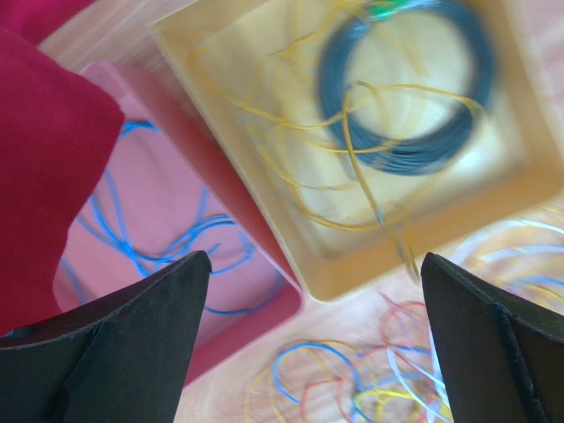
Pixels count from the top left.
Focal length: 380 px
Q1. How far does the camera sit from the spot at pixel (x=446, y=220)?
A1. 10.6 inches

Q2. Where along the depth axis is the spot at pixel (x=351, y=160), counting from the camera?
A2. 11.1 inches

Q3. Give me the depth of the spot at pixel (x=437, y=326).
A3. 4.9 inches

Q4. Which is further off, the spot at pixel (x=491, y=397) or the spot at pixel (x=332, y=403)?
A4. The spot at pixel (x=332, y=403)

Q5. Please report the distance between the lens and the spot at pixel (x=318, y=399).
A5. 13.8 inches

Q6. depth from camera for the spot at pixel (x=267, y=306)
A6. 12.6 inches

